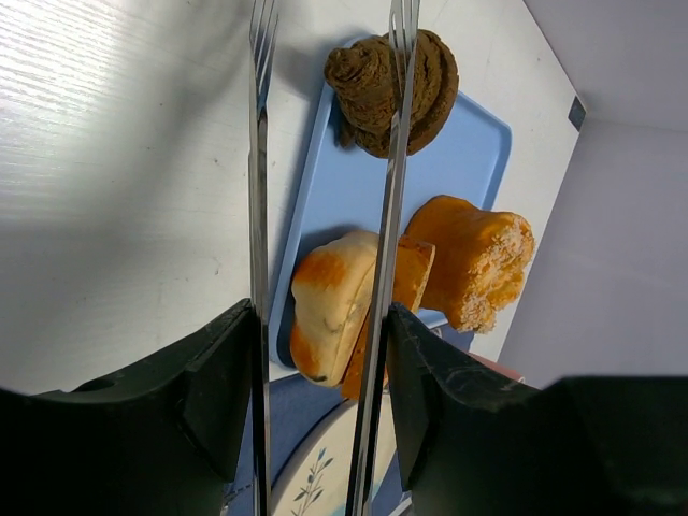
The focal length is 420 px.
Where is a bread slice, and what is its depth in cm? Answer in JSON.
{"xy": [333, 278], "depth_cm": 23.7}
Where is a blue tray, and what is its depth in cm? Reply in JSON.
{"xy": [462, 166], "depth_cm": 40.9}
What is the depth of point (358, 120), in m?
0.228
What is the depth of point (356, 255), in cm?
24.7
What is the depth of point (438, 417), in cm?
7.0
